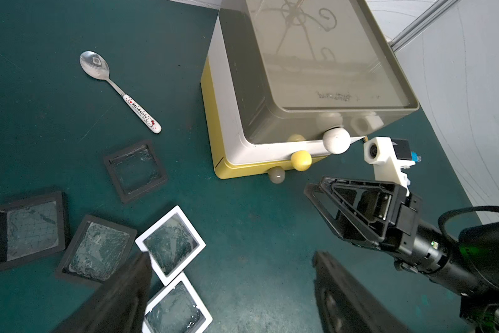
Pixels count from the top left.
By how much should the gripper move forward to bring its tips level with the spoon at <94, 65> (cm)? 30.2
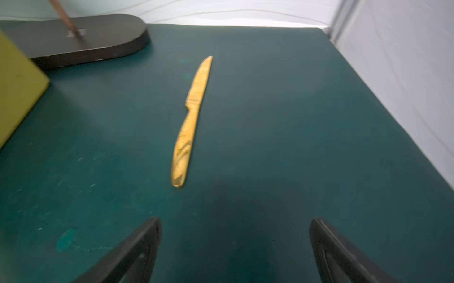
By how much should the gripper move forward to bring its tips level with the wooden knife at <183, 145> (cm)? 10.0
